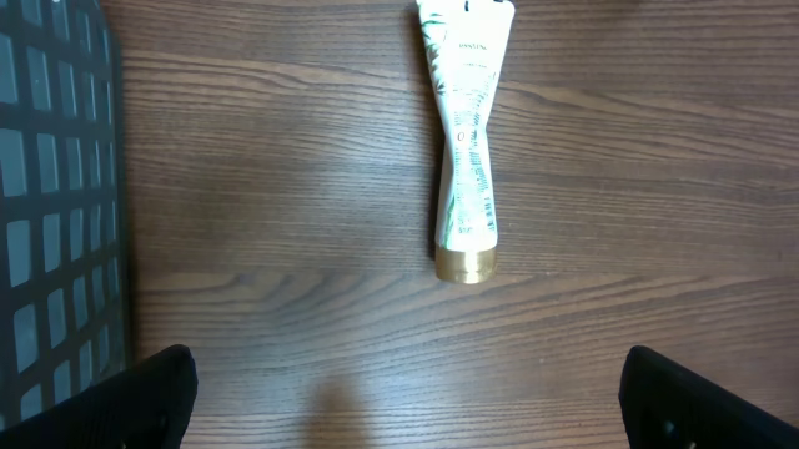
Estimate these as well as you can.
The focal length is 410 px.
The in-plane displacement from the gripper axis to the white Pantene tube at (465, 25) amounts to 45 mm to the right and 74 mm up.
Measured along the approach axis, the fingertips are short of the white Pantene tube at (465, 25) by 245 mm.
